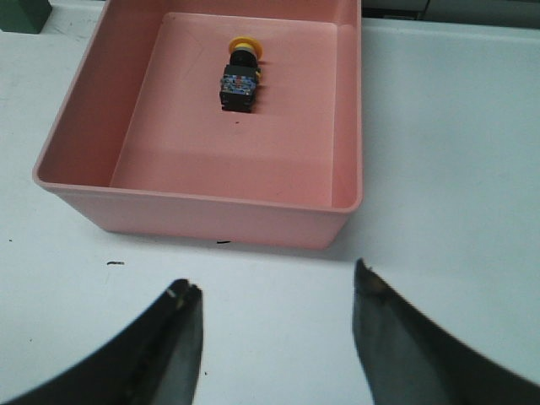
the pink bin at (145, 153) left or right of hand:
left
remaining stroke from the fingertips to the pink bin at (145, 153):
0.312 m
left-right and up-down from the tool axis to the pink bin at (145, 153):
0.130 m to the left and 0.041 m down
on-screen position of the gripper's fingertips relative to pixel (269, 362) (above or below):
above
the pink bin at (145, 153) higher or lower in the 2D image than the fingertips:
higher
